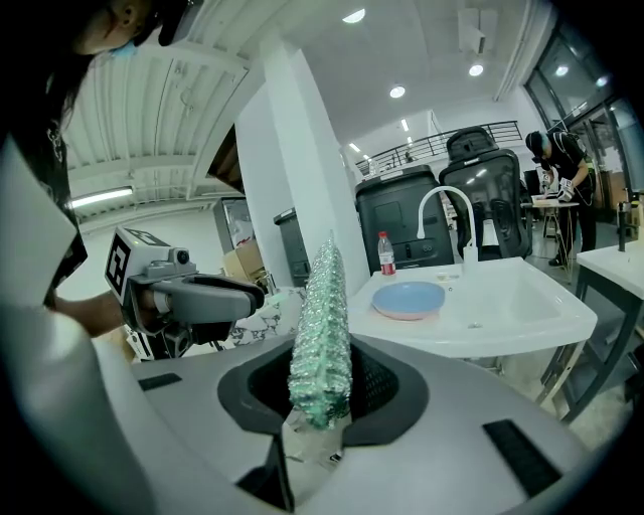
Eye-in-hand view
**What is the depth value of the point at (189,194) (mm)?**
About 2297 millimetres.

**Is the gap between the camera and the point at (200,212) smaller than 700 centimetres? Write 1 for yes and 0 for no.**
1

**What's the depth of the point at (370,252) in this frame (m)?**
About 0.996 metres.

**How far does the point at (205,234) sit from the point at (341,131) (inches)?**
About 225.9 inches.

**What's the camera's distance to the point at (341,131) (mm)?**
About 4725 millimetres.

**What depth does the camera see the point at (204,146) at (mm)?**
About 1429 millimetres.

